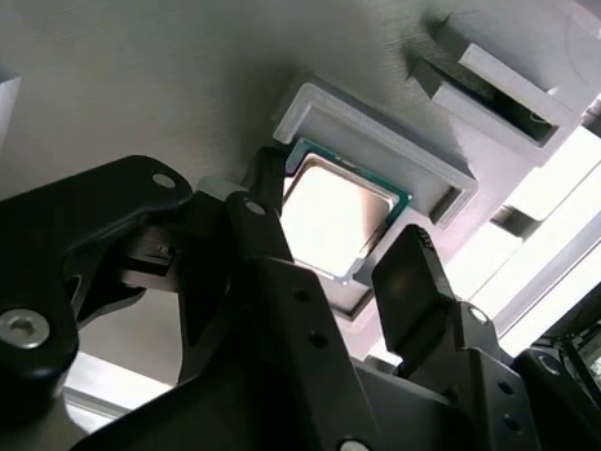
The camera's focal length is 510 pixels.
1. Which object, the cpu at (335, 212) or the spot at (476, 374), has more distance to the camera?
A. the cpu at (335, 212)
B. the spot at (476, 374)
A
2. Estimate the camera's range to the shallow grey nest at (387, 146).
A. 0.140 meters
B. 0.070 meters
A
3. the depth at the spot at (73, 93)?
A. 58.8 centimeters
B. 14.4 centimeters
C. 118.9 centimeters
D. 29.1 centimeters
B
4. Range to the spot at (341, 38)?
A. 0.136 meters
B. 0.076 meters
A
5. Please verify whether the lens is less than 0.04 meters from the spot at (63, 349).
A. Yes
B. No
B
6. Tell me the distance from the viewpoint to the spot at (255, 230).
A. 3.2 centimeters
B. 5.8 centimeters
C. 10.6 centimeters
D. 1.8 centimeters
C
